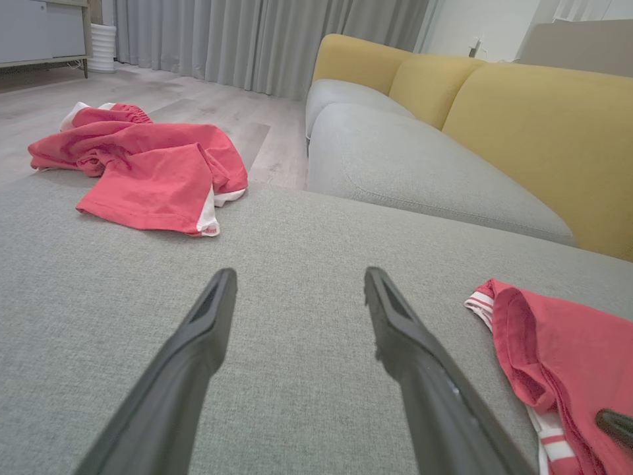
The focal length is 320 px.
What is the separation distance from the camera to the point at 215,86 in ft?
10.532

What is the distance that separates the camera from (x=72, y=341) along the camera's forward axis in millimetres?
184

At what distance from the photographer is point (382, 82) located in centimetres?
265.9

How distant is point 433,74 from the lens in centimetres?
187.1

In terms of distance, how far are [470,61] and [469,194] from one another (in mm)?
1250

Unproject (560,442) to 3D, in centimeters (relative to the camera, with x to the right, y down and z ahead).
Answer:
(14.7, 12.4, 18.9)

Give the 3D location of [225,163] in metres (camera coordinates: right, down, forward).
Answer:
(-0.112, -0.091, 0.395)

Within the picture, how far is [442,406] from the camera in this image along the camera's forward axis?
0.063 m

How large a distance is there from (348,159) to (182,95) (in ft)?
7.670

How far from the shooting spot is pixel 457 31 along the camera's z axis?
247.3 cm

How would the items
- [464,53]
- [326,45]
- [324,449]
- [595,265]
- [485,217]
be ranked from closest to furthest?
[324,449]
[595,265]
[485,217]
[464,53]
[326,45]

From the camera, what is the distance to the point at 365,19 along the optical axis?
128.11 inches

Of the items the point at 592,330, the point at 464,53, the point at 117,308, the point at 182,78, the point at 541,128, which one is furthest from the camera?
the point at 182,78

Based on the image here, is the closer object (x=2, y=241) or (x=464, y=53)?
(x=2, y=241)

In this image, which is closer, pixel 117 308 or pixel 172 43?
pixel 117 308

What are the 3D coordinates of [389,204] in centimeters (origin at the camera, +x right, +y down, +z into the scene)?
(14.5, -6.5, 65.7)

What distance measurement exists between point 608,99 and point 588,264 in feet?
1.955

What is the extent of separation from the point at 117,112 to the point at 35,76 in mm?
2681

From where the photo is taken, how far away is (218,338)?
0.081m

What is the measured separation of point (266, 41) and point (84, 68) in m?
1.710

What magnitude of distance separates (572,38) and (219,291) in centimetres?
177.2

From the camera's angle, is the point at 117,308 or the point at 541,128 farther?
the point at 541,128

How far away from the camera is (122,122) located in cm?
35.2
